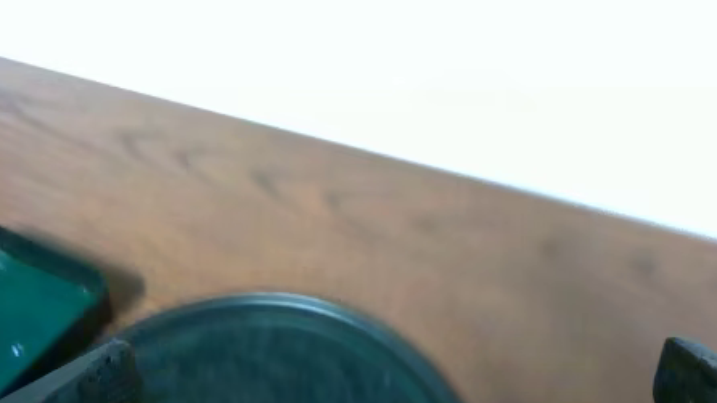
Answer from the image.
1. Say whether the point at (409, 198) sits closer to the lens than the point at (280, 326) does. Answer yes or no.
No.
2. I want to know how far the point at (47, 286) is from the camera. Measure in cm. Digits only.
51.2
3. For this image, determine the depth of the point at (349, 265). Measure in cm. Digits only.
52.8
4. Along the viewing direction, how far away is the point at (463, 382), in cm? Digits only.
43.1
